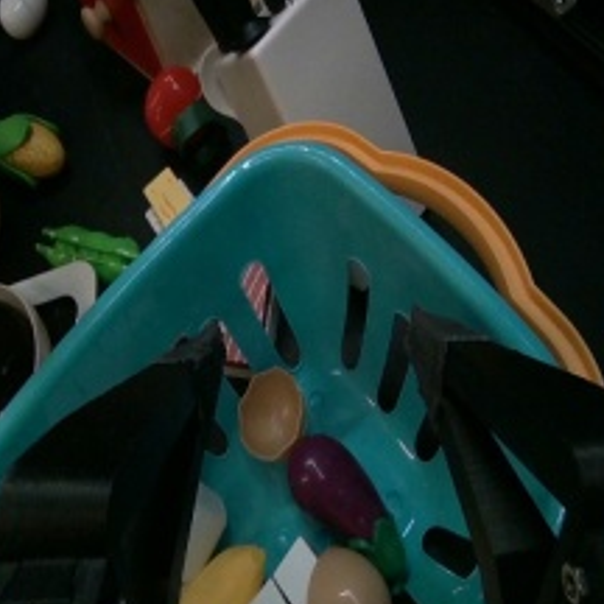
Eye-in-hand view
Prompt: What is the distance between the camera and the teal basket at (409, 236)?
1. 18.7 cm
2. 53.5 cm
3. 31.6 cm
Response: 1. 18.7 cm

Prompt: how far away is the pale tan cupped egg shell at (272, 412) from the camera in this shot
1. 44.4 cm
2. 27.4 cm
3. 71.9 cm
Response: 2. 27.4 cm

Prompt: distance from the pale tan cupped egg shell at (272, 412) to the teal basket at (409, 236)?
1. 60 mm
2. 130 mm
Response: 2. 130 mm

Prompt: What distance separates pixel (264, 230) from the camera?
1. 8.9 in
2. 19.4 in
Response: 1. 8.9 in

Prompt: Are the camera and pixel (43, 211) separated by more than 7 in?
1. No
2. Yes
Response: 2. Yes

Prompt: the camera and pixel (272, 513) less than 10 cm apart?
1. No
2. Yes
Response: 1. No

